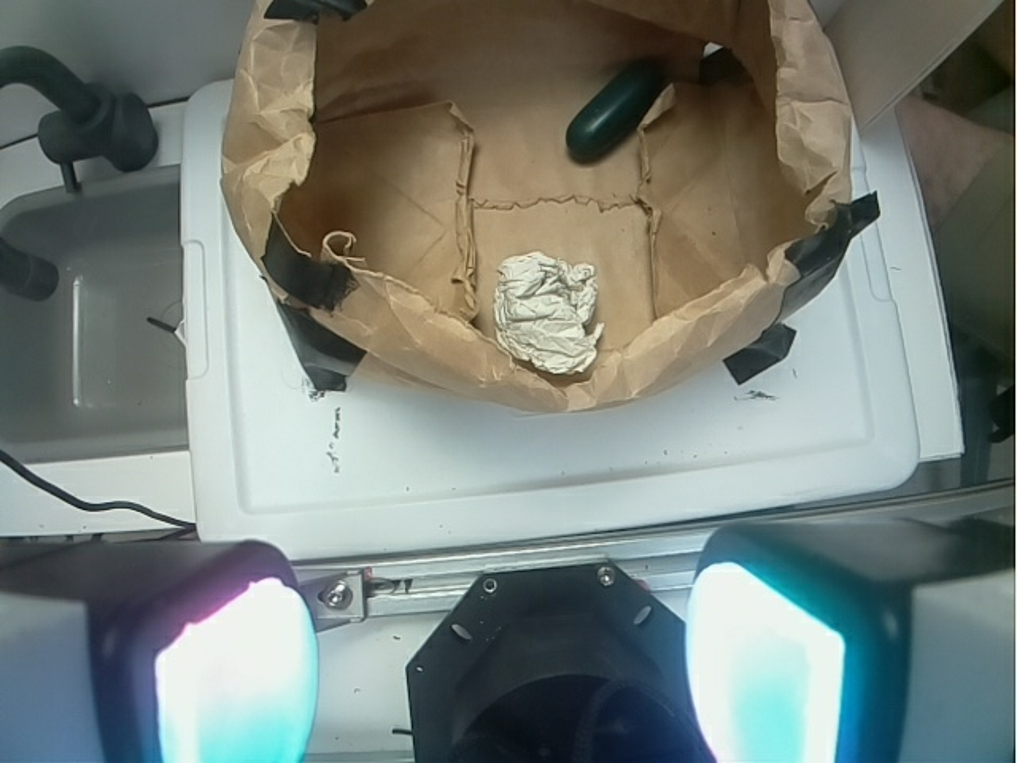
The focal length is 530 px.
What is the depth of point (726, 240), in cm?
29.6
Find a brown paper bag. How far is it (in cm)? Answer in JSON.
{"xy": [262, 143], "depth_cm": 20.3}
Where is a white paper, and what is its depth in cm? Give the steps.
Position in the image: (549, 313)
Opposite edges: (492, 305), (590, 319)
Size in the image = sqrt((590 - 492)^2 + (319 - 305)^2) = 99 px
True size: about 5.0 cm
Distance from the camera = focal length * true size / size in the image = 530 * 5.0 / 99 = 26.8 cm
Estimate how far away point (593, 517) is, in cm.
28.3
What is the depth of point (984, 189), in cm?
37.2
